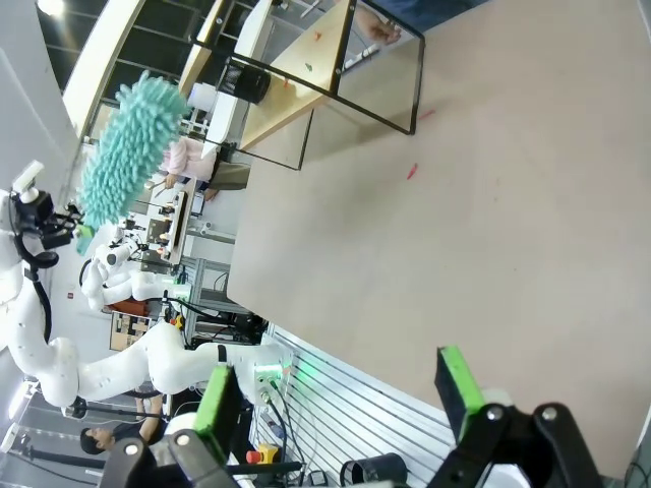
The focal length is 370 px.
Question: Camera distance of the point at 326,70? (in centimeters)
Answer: ~48.2 centimeters

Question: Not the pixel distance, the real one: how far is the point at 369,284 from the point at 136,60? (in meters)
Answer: ~6.395 meters

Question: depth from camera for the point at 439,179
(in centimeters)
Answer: ~48.5 centimeters

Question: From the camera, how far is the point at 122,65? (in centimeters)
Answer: ~489.9 centimeters

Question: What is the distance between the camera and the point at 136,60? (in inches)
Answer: ~196.9 inches

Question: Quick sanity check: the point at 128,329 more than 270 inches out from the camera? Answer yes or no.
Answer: no

